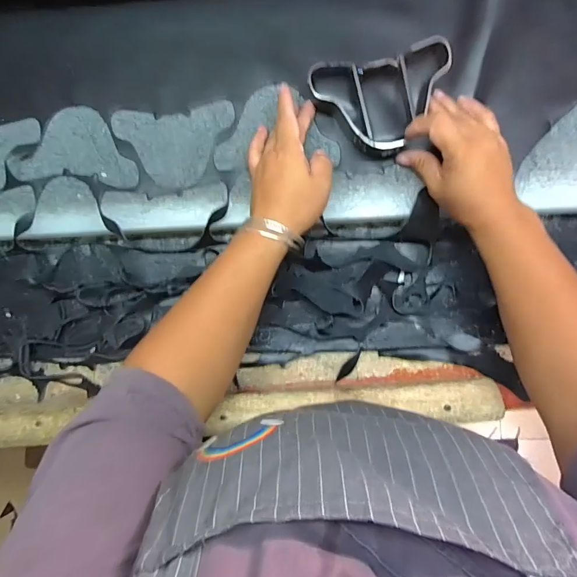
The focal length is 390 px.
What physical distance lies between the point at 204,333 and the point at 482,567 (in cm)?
24.3

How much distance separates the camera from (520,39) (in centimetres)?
40.2

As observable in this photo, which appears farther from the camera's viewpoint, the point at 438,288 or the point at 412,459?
the point at 438,288

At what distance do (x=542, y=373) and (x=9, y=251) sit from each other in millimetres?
601

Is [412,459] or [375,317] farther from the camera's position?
[375,317]

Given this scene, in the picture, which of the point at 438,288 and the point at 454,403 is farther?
the point at 438,288

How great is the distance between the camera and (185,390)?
328mm

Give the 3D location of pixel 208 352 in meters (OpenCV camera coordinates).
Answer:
(-0.070, 0.056, 0.338)

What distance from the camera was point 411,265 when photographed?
0.449m

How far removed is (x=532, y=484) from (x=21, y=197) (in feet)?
1.762

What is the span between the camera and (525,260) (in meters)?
0.353

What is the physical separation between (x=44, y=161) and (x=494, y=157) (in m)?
0.472

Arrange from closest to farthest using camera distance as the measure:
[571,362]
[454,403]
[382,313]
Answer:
[571,362] → [454,403] → [382,313]

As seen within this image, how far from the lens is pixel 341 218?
41.9cm

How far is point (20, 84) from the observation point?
0.493 m

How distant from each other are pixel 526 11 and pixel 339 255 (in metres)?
0.315

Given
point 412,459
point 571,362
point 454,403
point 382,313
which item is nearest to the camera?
point 412,459

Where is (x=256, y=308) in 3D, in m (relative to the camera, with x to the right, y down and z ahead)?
(-0.031, 0.019, 0.366)

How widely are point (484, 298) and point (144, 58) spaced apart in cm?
45.8

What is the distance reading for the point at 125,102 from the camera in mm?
430

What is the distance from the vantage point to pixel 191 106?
1.398ft

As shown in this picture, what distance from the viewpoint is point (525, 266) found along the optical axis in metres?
0.354

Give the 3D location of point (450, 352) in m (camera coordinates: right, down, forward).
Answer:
(0.181, 0.072, 0.430)
